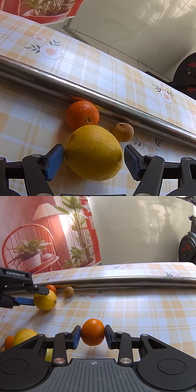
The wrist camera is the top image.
Determine whether the steel pole at x=10, y=68 or the lemon at x=93, y=159 is closer to the camera. -> The lemon.
Does a 10 cm opening suffice to grasp the lemon at x=93, y=159 across its width? Yes or no? -> Yes.
How far apart, point to point, are the lemon at x=93, y=159 and the steel pole at x=10, y=68? [cm] -> 14.3 cm.
